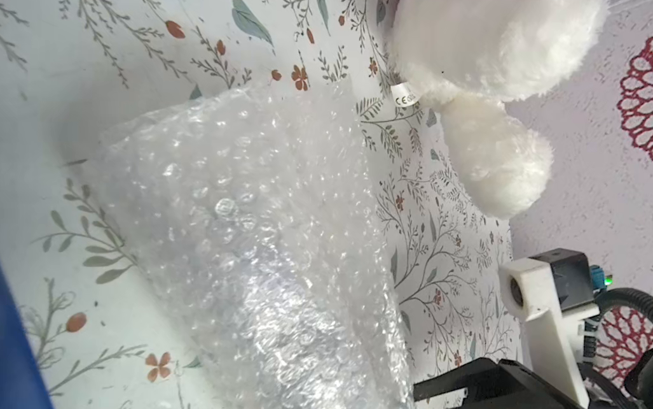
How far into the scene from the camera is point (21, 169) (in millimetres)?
162

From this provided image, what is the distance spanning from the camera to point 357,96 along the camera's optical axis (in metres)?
0.337

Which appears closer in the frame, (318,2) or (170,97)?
(170,97)

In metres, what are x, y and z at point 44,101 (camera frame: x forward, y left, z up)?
(0.172, 0.100, 0.033)

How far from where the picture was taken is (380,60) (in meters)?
0.377

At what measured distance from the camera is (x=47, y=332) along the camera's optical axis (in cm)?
15.7

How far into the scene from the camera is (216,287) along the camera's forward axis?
0.556 feet

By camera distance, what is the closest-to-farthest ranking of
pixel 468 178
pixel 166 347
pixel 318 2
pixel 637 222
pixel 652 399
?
pixel 166 347, pixel 652 399, pixel 318 2, pixel 468 178, pixel 637 222

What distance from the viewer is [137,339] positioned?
0.179m

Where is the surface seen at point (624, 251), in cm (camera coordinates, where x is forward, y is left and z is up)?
(60.6, -46.0, -6.7)

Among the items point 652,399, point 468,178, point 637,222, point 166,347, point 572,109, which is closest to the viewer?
point 166,347

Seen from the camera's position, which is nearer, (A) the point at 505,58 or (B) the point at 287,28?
(A) the point at 505,58

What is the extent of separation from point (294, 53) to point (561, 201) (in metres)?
0.568

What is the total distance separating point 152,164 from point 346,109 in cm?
13.0

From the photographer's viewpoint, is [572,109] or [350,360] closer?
[350,360]

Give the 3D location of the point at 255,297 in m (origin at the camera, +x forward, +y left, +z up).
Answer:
(0.171, 0.027, -0.035)

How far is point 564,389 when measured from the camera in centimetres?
23.1

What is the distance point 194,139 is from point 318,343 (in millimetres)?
91

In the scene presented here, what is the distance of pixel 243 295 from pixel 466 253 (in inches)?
13.82

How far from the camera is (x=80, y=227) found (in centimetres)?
17.2

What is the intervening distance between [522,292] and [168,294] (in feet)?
0.616

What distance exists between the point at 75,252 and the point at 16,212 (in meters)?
0.021

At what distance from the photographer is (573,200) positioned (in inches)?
26.08
